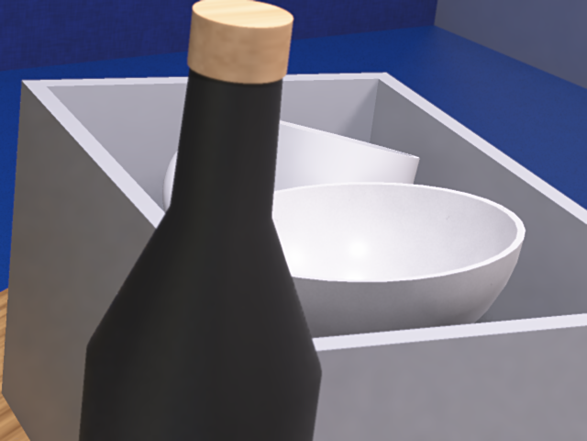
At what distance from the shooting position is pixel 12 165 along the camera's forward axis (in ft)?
10.154

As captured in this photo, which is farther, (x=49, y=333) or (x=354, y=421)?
(x=49, y=333)

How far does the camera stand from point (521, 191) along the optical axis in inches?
32.54

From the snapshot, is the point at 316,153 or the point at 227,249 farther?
the point at 316,153

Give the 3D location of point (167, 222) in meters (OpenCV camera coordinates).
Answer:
(-0.039, 0.001, 0.554)

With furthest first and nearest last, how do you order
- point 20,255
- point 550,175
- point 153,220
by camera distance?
point 550,175 → point 20,255 → point 153,220

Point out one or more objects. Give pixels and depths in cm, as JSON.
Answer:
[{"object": "bowl", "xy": [393, 248], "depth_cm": 82.0}]

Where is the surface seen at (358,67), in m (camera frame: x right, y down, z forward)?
(0.139, -0.329, 3.890)

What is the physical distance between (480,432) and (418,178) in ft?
0.838

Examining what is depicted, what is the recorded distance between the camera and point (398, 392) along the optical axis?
0.654 metres

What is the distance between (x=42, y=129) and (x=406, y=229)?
0.178m

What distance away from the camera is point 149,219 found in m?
0.727

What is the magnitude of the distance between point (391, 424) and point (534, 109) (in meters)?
3.146

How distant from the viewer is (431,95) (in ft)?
12.356

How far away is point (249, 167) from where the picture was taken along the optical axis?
1.772ft

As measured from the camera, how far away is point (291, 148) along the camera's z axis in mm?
829

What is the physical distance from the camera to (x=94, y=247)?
0.789 m

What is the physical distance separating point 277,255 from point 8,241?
2.276 metres
